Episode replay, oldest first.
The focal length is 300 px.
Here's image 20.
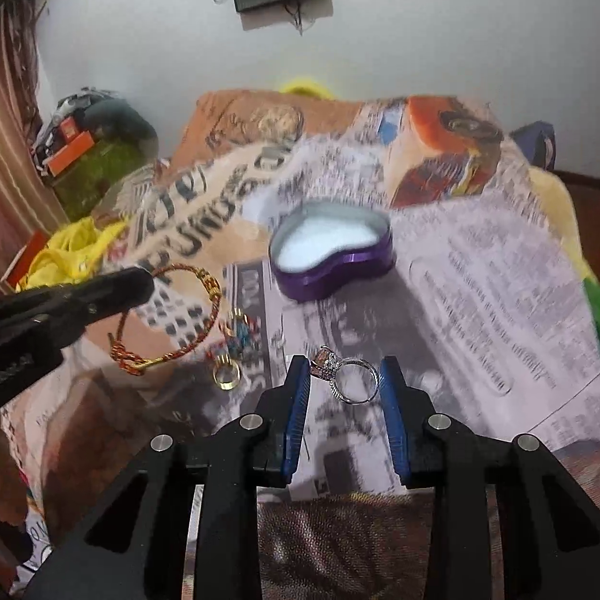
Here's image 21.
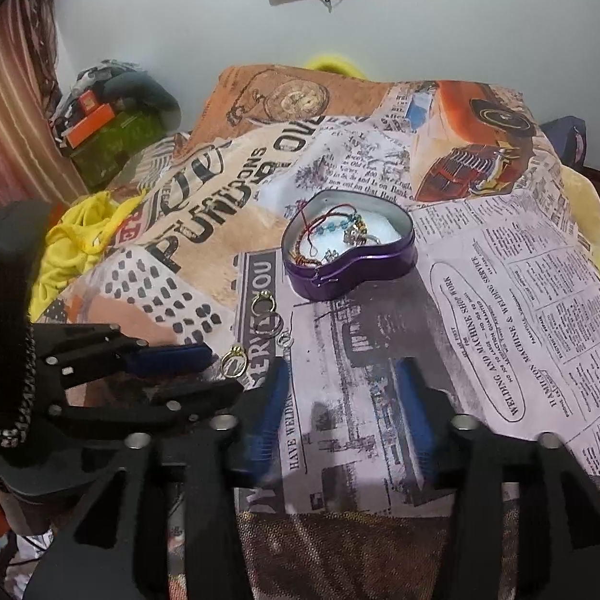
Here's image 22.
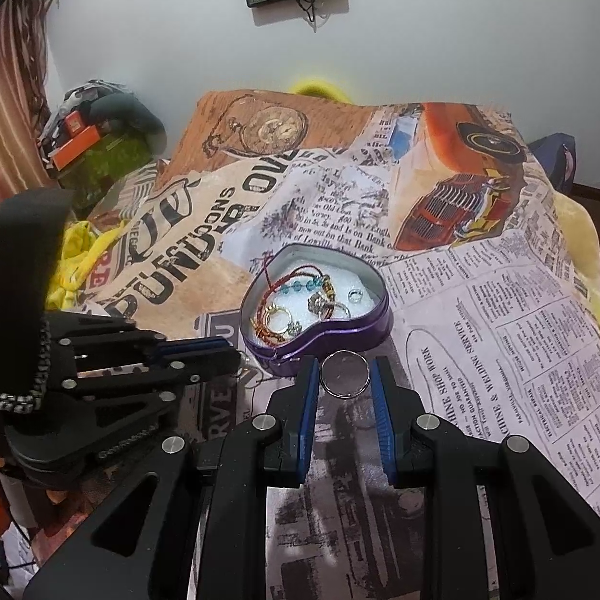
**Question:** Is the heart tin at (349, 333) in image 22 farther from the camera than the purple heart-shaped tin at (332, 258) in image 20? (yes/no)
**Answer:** no

